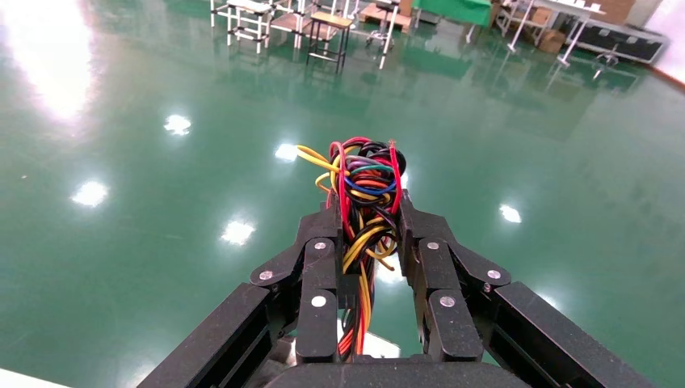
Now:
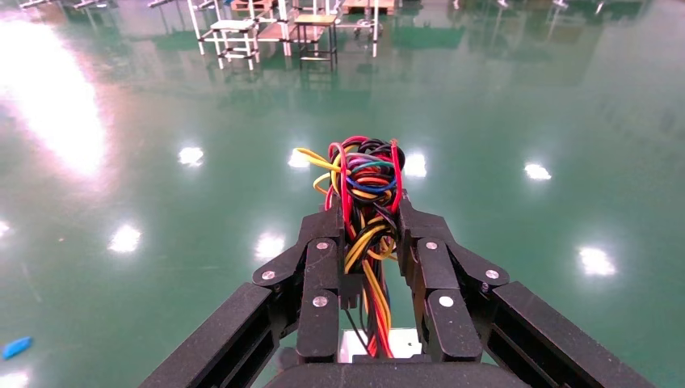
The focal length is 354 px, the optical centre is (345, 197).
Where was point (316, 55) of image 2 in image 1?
[324, 54]
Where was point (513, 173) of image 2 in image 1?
[488, 209]
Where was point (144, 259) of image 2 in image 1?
[107, 215]
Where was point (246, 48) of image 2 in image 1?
[257, 31]
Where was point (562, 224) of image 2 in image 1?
[523, 265]
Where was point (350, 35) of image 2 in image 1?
[362, 42]
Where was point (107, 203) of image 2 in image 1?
[81, 151]
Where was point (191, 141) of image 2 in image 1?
[182, 108]
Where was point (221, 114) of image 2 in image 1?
[219, 89]
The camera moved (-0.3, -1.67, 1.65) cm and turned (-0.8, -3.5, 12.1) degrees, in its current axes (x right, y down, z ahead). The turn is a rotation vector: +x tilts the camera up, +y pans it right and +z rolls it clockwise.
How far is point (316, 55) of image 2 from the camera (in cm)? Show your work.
In image 1: (324, 54)
Lens distortion: small
With the camera's turn undone = (324, 54) rotated by (0.8, 3.5, -12.1) degrees = (315, 54)
Parallax in x = 315 - 316 = -1 px, too small to triangulate
Depth by eye ~ 381.8 cm
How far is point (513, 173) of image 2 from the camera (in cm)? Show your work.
In image 1: (488, 209)
Lens distortion: small
With the camera's turn undone = (488, 209) rotated by (0.8, 3.5, -12.1) degrees = (512, 171)
Parallax in y = 171 - 173 = -2 px, too small to triangulate
Depth by eye ~ 221.1 cm
